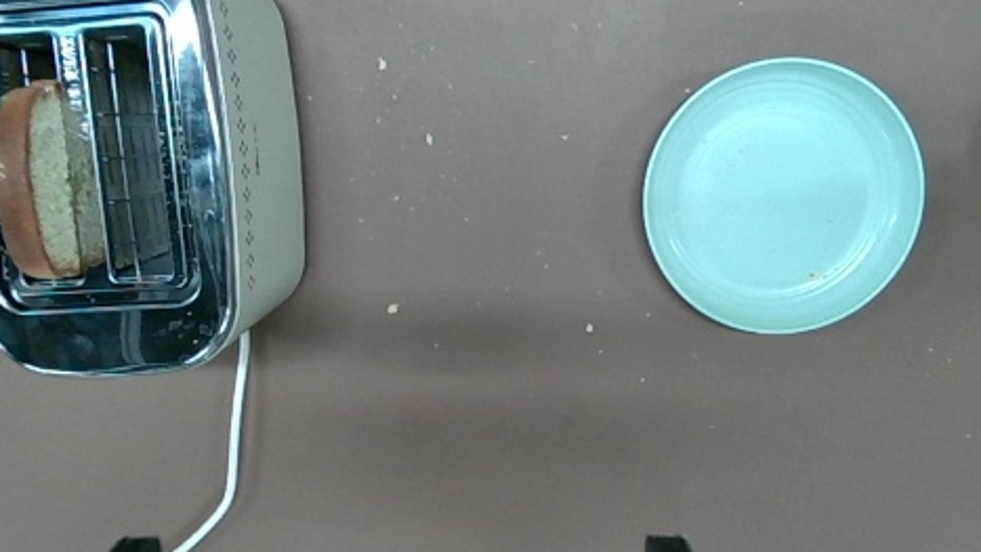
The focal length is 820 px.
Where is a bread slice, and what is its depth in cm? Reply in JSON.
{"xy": [47, 206], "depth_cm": 41.4}
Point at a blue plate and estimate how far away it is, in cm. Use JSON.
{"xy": [784, 173], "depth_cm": 58.9}
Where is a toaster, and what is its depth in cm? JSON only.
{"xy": [164, 47], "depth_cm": 42.9}
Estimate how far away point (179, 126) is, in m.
0.433
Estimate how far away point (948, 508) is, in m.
0.626
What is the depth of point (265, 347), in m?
0.639
